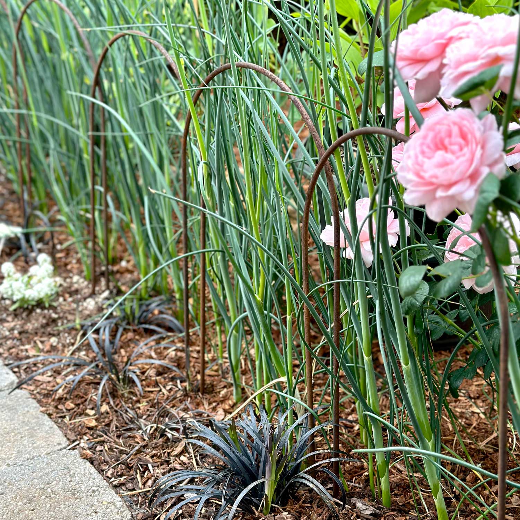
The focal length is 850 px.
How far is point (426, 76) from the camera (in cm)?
67.1
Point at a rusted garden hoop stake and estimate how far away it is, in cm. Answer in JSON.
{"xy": [335, 277], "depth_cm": 85.5}
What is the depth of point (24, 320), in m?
1.44
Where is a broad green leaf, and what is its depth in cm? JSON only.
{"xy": [485, 199], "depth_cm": 62.0}
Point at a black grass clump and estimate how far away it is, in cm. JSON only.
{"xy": [105, 361], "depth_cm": 124.5}
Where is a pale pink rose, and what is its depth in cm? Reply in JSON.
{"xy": [451, 162], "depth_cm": 63.3}
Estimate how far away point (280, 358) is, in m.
0.99
